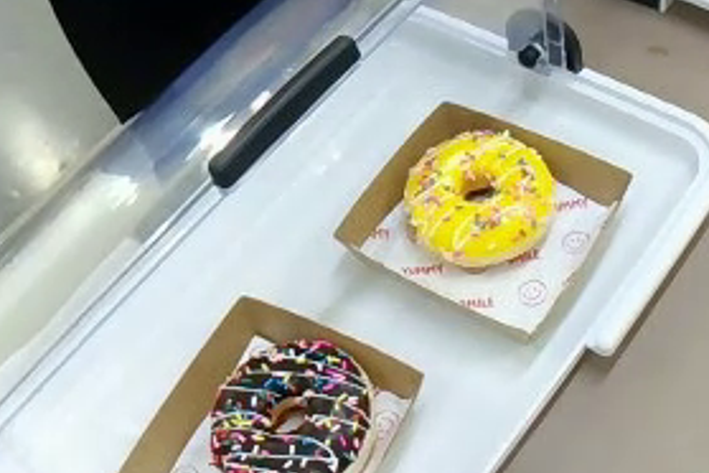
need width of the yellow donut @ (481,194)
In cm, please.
9.1
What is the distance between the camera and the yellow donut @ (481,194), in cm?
58.4
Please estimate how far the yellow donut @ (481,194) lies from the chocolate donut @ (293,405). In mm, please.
184
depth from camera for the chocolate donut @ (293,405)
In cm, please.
49.9
